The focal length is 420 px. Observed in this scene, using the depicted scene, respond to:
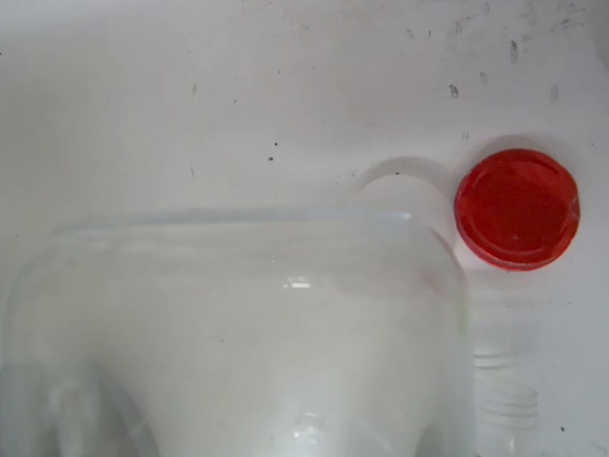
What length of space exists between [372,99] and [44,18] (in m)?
0.32

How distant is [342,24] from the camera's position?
30.4cm

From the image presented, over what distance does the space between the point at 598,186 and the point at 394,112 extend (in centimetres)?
11.9

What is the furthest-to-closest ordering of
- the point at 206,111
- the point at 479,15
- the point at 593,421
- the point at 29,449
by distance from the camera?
the point at 206,111, the point at 479,15, the point at 593,421, the point at 29,449

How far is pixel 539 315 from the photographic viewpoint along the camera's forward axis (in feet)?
0.84

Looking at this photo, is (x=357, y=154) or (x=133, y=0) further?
(x=133, y=0)

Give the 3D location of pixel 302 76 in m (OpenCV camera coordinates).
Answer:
(-0.003, -0.103, 0.305)

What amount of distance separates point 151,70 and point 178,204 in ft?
0.37

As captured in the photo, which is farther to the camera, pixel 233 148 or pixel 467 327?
pixel 233 148

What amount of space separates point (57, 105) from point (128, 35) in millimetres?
88

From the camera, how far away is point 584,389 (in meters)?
0.25

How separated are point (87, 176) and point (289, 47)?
19.3cm

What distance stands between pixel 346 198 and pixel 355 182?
0.037 feet

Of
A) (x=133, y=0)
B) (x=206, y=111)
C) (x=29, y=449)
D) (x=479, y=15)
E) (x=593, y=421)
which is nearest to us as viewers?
(x=29, y=449)

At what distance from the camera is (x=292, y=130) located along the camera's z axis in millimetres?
302

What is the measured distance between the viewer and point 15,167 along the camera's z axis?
0.36 metres

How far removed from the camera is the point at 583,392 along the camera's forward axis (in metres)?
0.25

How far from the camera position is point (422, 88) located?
0.29 m

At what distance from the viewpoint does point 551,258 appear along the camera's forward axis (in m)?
0.25

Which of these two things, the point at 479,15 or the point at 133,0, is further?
the point at 133,0

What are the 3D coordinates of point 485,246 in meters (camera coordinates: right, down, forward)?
(0.101, 0.009, 0.256)

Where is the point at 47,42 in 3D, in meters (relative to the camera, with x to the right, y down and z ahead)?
(-0.242, -0.164, 0.366)

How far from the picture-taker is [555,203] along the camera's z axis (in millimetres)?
251
